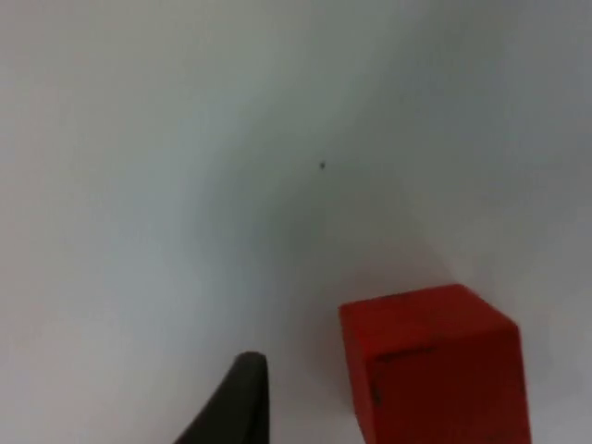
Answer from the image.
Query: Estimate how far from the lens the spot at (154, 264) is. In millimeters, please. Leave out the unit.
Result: 213
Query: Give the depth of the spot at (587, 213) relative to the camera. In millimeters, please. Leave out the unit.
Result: 227
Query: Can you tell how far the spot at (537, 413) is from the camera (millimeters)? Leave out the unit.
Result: 237
